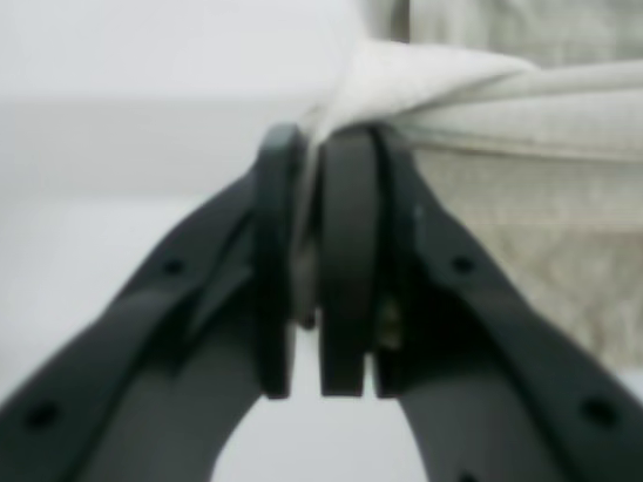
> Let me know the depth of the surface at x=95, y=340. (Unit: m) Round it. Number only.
0.07
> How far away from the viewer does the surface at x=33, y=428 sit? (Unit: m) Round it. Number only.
0.06
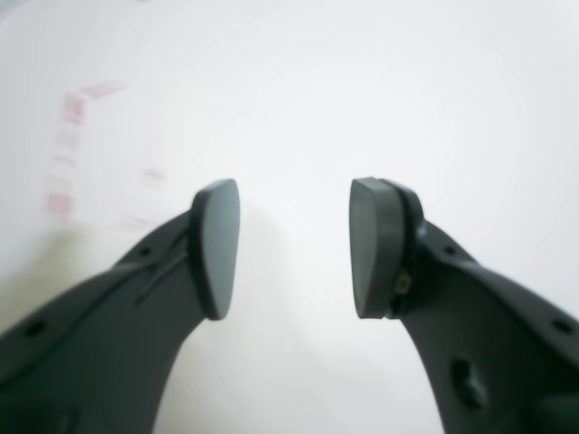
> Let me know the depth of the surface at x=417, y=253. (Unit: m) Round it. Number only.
0.08
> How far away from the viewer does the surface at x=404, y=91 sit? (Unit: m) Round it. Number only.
0.22
